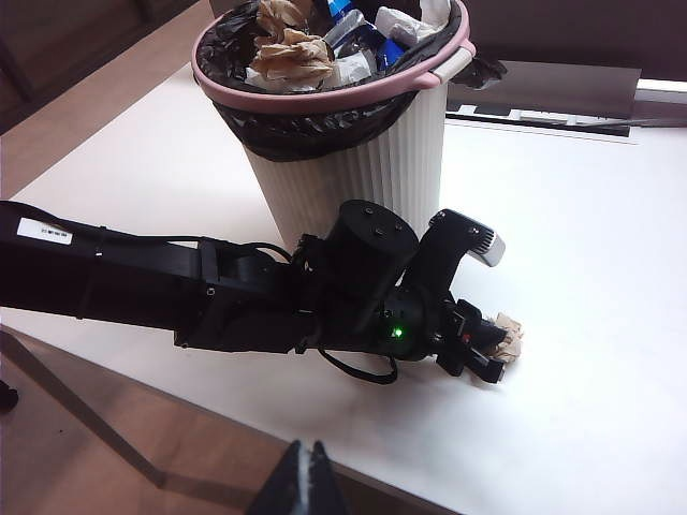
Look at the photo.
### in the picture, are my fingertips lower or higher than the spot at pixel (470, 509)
Higher.

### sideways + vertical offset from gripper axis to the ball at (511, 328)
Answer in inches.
right by 6.4, down by 9.1

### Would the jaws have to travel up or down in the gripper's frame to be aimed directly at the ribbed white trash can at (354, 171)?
down

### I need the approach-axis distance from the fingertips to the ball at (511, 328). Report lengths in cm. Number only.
31.4

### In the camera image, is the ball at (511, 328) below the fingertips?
Nope.

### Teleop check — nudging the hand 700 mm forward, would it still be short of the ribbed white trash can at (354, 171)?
Nope.

